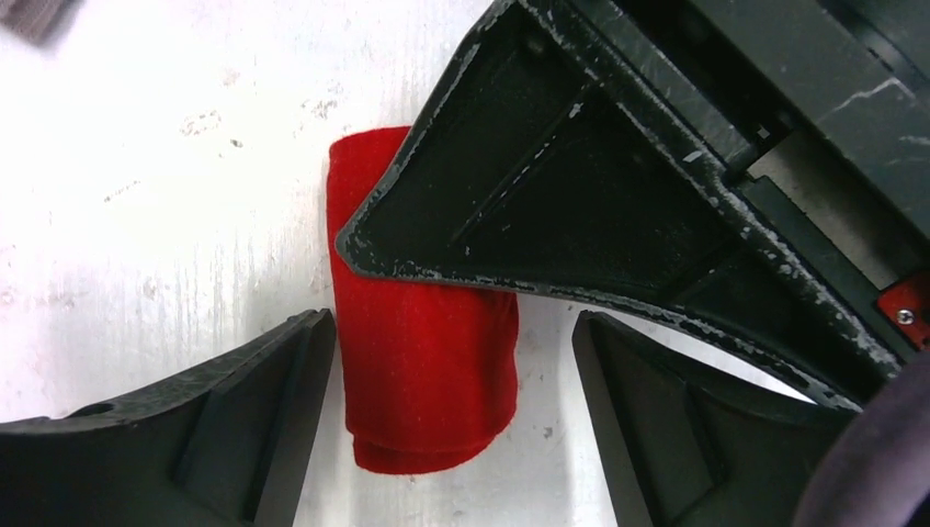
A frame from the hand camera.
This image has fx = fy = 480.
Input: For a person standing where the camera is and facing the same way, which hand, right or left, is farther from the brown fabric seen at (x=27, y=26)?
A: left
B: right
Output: B: right
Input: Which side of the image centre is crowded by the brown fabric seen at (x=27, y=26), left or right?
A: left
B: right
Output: A: left
